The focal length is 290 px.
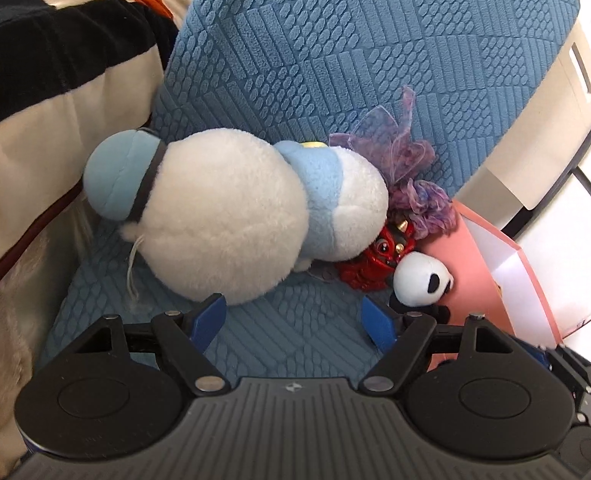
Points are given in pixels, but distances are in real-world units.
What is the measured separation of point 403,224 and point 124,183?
0.278 meters

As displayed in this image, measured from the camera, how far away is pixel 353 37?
22.2 centimetres

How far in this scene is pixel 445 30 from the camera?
8.21 inches

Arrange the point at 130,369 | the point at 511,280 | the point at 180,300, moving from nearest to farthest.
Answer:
the point at 130,369 < the point at 180,300 < the point at 511,280

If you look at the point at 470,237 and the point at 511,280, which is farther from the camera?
the point at 511,280

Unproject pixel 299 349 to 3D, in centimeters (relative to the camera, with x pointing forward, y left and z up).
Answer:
(27.3, -0.4, -10.9)

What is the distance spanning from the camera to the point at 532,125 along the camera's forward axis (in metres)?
0.306

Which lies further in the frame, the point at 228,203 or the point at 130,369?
the point at 228,203

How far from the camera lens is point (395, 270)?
296 mm

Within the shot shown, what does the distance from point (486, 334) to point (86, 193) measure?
0.875 ft

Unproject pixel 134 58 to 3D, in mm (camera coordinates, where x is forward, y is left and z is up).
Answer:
(209, 158, 179)

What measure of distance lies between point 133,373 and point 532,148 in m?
0.544

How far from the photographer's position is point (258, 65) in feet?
0.802

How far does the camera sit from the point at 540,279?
1.656 feet

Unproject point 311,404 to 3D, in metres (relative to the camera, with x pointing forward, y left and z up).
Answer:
(0.056, -0.004, -0.036)

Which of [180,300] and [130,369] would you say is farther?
[180,300]

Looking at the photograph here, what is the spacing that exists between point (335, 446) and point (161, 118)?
1.065 feet

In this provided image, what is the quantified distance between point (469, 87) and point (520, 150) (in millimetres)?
188

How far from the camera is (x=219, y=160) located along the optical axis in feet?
0.639

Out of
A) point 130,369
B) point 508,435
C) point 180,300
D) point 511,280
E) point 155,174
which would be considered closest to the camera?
point 508,435

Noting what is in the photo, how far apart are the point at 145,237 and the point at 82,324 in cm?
10.1

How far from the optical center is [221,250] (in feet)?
0.658

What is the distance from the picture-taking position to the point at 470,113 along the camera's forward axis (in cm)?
26.8
